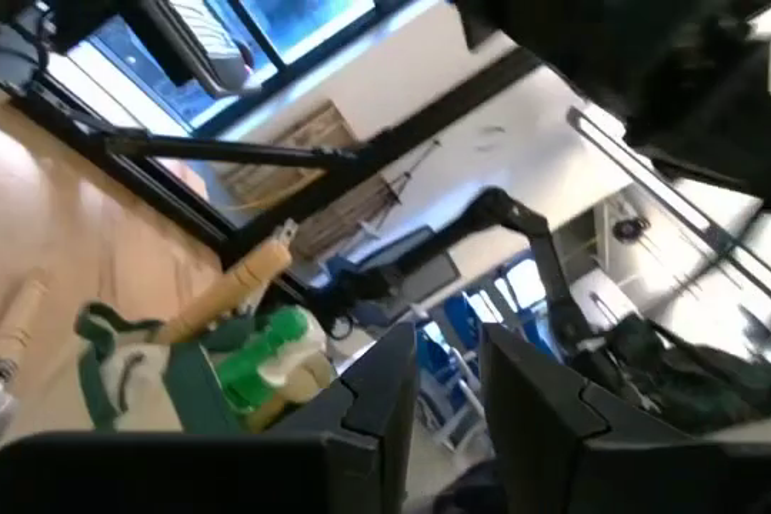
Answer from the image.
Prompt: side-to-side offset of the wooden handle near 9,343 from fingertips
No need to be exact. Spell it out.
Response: left twenty-six centimetres

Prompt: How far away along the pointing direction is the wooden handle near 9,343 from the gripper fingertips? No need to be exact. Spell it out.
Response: sixteen centimetres

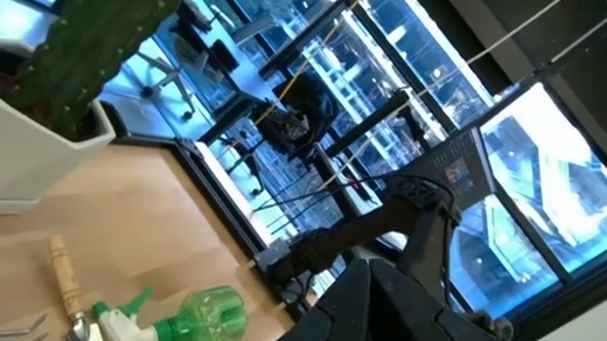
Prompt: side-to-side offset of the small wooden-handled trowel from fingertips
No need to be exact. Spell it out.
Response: left twenty-seven centimetres

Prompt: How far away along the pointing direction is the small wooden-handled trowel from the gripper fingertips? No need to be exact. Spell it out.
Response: twenty-three centimetres

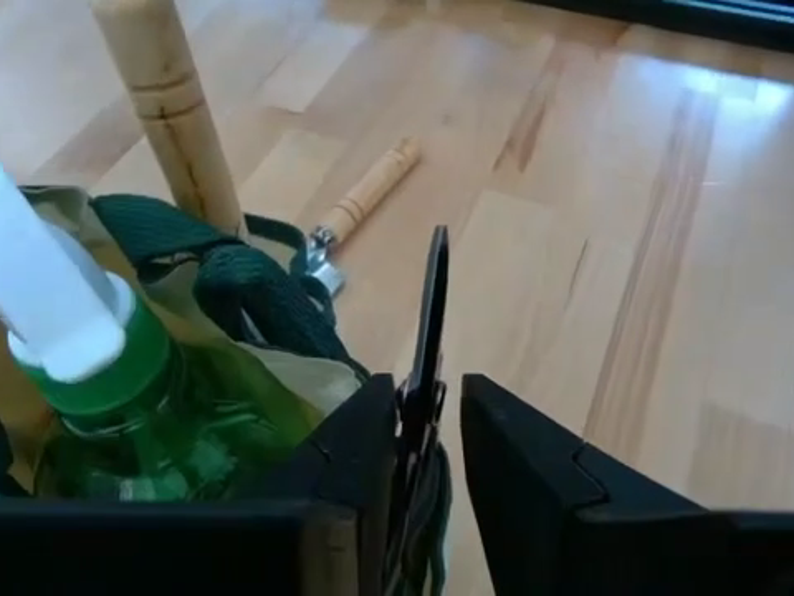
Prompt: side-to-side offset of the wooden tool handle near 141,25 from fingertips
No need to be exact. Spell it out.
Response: left six centimetres

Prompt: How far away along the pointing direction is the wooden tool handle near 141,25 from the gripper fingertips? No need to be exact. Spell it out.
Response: three centimetres

